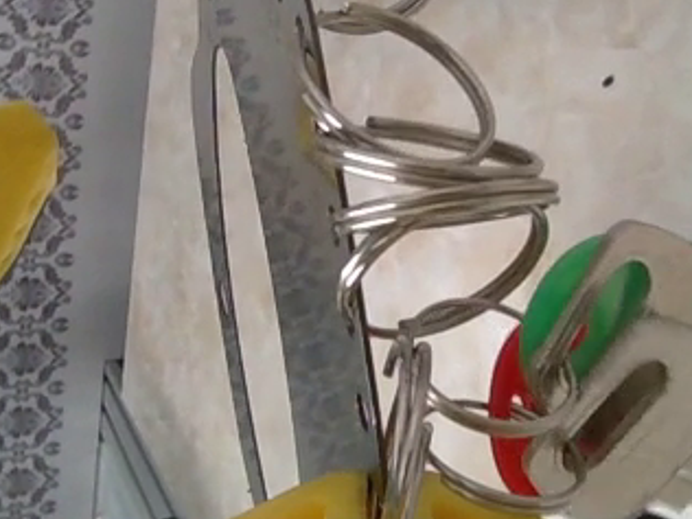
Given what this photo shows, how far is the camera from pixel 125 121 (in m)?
0.722

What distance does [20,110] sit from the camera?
9.54 inches

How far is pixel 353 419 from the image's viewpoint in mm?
97

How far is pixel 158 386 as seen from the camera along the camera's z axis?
63.9 cm

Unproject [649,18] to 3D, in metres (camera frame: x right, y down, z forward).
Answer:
(0.081, -0.064, 0.223)

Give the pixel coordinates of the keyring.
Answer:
(294, 206)

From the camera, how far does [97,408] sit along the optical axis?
798 millimetres

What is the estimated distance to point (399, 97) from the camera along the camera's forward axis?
33.7 centimetres

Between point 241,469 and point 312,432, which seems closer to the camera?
point 312,432

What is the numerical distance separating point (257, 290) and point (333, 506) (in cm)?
39.0

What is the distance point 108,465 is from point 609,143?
2.097ft

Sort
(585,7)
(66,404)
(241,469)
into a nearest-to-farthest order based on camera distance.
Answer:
(585,7), (241,469), (66,404)

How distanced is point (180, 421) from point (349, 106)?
0.988 feet

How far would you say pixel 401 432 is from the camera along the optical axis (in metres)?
0.087

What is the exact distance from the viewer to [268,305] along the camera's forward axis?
1.493 feet

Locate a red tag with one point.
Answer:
[511,467]

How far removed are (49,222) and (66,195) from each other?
0.026m

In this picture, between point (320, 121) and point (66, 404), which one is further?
point (66, 404)

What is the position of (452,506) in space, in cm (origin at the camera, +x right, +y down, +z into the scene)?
(1.0, 2.3, 8.3)

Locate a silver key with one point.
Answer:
[642,360]
